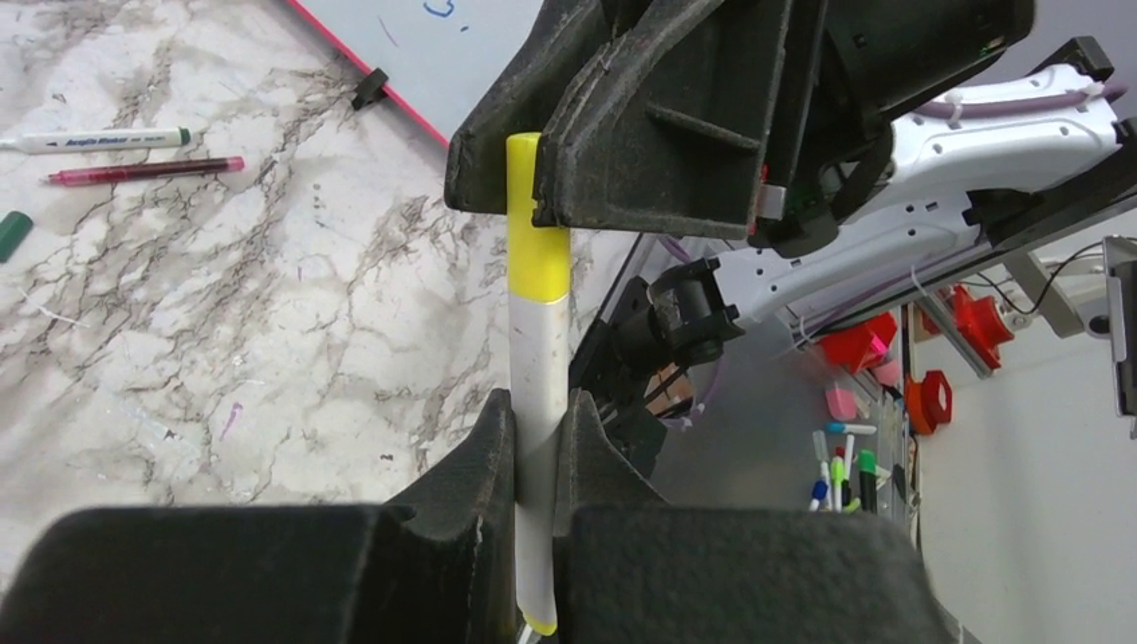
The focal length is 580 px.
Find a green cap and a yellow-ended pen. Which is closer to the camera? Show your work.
Green cap: pixel (866, 462), depth ≈ 80.4 cm
Yellow-ended pen: pixel (538, 254), depth ≈ 11.0 cm
Depths: 11.0 < 80.4
Answer: yellow-ended pen
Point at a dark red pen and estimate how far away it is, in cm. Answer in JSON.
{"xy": [148, 171], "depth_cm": 39.7}
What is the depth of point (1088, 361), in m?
2.405
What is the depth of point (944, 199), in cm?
42.0
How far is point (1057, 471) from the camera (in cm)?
221.8
